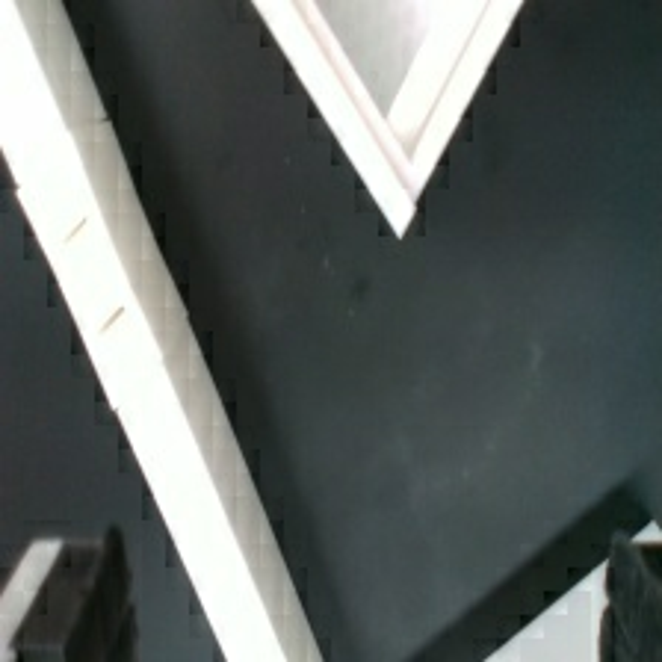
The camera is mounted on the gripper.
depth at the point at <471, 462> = 0.202 metres
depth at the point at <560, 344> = 0.194 metres
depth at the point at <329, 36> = 0.118 metres
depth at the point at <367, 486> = 0.203 metres
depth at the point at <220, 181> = 0.178 metres
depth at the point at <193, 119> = 0.174 metres
